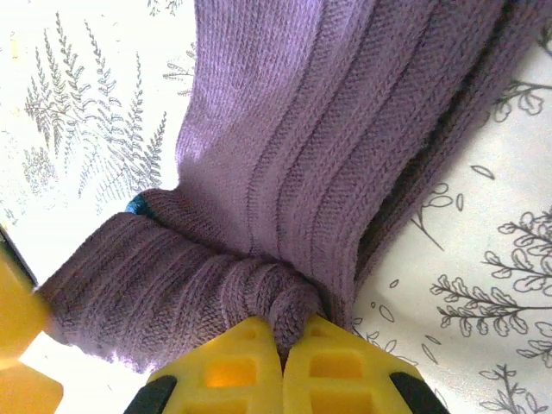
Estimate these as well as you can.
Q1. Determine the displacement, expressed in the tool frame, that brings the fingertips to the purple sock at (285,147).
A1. Right: 0.1 cm, up: 4.9 cm, forward: 1.7 cm

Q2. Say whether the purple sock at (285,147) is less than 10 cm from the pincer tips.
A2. Yep

